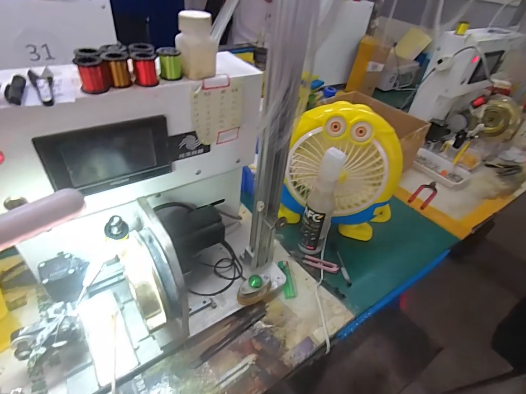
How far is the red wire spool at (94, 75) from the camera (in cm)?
31.5
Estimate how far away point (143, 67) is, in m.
0.330
